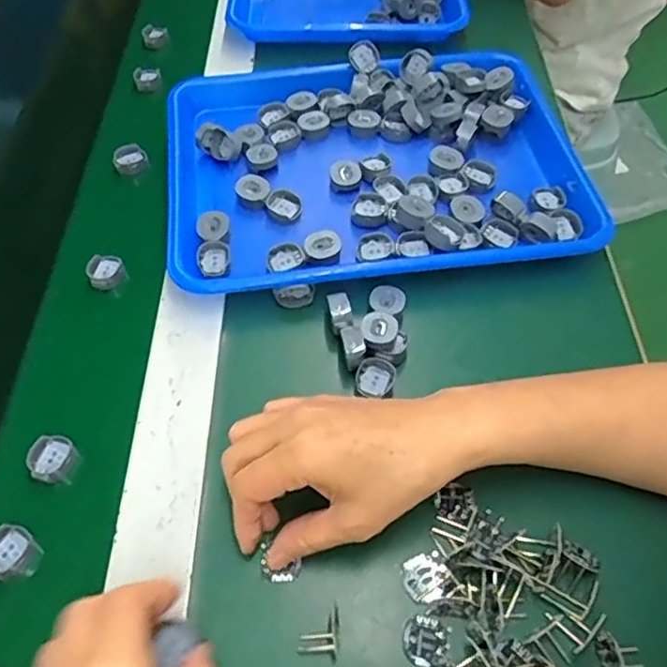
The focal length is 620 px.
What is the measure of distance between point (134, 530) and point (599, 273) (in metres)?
0.369

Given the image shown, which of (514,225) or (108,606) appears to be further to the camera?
(514,225)

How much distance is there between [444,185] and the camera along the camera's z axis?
50.8cm

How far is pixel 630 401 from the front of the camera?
0.358 metres

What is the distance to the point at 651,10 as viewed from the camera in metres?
0.781

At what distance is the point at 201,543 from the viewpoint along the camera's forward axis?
36.7 cm

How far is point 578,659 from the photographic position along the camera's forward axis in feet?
1.115

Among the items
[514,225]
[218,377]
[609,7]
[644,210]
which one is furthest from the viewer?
[644,210]

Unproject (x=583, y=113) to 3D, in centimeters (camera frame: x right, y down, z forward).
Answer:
(35.4, -31.1, 88.1)

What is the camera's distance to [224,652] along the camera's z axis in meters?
0.336

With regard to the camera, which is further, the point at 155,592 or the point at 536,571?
the point at 536,571

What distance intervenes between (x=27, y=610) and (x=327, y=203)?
354mm

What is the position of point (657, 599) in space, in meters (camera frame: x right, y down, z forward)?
(0.179, 0.147, 0.362)

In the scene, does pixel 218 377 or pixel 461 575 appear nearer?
pixel 461 575

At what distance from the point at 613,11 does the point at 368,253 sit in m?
0.561

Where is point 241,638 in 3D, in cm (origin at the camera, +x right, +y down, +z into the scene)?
(-4.9, 16.2, 34.0)

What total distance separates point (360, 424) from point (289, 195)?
228mm

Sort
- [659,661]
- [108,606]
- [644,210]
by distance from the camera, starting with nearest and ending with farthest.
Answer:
[108,606] → [659,661] → [644,210]

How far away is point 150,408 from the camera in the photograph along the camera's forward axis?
0.416m

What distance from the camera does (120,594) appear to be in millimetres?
293

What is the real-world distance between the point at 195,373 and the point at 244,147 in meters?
0.211

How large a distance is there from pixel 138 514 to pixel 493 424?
0.215m

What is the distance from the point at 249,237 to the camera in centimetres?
48.0
